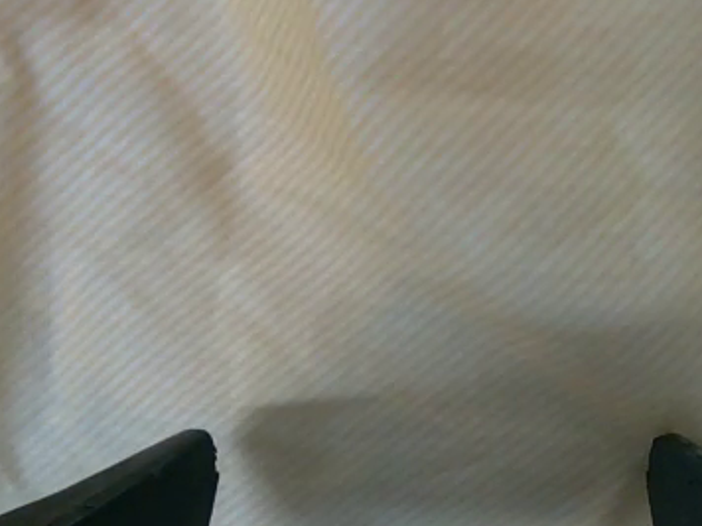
I need the distance between the fingertips and the fabric near column 438, row 196. Measure in m. Roughly is fine. about 0.05 metres
